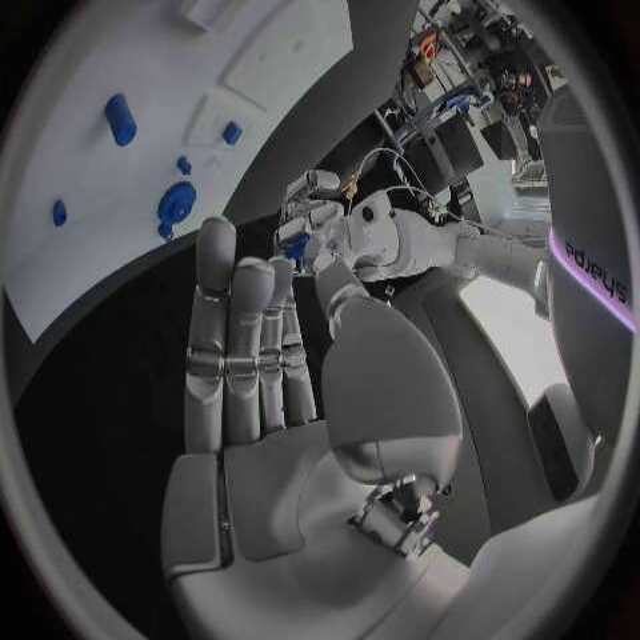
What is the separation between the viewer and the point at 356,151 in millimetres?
1066

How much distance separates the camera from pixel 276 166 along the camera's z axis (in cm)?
38.5

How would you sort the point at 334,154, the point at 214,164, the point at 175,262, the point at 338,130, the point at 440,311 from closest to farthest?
the point at 214,164
the point at 338,130
the point at 175,262
the point at 334,154
the point at 440,311

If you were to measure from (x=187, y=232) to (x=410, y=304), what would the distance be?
2.950 meters

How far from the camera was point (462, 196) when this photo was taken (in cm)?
218.3

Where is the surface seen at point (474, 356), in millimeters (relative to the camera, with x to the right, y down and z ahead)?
(1650, 307, 1417)

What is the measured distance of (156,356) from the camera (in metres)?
0.487

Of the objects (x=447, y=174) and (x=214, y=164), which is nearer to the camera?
(x=214, y=164)

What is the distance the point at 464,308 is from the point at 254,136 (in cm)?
253.6

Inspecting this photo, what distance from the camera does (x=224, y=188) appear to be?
285 millimetres

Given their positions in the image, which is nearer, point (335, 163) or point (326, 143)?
point (326, 143)

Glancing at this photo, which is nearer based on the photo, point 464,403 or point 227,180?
point 227,180

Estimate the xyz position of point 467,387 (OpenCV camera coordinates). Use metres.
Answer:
(1.465, 0.520, 1.313)

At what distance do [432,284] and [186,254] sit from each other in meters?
3.065

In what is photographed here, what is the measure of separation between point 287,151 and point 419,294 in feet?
9.297

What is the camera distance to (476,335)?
1507mm

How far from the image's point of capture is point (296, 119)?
270 mm

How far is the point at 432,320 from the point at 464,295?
21.84 inches

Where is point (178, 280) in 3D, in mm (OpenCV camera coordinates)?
(-600, -138, 653)

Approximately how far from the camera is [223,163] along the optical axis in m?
0.223

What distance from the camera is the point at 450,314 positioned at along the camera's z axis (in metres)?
1.937

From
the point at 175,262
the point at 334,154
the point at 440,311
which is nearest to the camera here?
the point at 175,262

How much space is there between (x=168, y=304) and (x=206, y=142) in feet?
2.093
